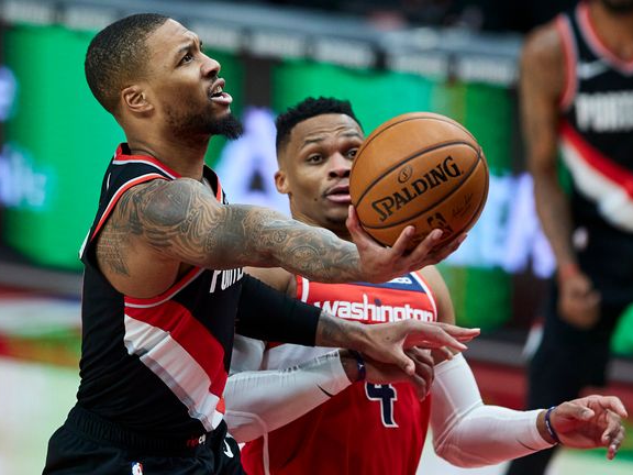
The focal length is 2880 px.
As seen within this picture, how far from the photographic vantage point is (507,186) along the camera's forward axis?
745 inches

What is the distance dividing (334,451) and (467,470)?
6337 mm

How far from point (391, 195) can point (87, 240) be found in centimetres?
100

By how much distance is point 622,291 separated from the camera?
1337 cm

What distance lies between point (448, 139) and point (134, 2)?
14.7 m

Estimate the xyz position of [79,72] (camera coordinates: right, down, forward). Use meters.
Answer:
(-1.76, -1.23, 21.35)

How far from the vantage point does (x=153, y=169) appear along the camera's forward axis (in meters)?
7.59

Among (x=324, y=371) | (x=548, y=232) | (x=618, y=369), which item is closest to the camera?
(x=324, y=371)

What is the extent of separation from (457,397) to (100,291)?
1.87 meters

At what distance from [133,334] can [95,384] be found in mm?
297

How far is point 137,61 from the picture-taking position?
7.80m

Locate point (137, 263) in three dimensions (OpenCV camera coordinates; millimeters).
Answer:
(-456, 66, 7354)

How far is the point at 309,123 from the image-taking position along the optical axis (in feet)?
30.7

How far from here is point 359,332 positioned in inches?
331

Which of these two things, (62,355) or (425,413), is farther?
(62,355)

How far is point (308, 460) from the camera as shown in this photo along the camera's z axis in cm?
890

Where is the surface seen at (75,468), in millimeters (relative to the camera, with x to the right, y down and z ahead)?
(-663, 636, 7911)

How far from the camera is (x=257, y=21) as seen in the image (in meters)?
20.7

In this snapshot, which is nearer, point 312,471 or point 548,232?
point 312,471

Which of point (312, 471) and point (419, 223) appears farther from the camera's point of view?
point (312, 471)

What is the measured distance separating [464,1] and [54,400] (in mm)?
5949

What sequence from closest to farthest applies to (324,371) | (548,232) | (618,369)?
(324,371) < (548,232) < (618,369)

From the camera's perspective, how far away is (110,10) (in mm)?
21228
